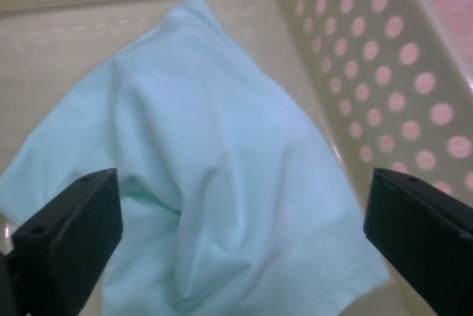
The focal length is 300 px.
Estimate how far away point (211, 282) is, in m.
0.115
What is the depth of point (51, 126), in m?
0.152
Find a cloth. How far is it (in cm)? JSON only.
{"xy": [244, 253], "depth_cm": 11.5}
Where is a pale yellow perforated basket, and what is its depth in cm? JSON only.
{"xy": [361, 56], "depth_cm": 15.5}
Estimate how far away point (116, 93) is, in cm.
14.3
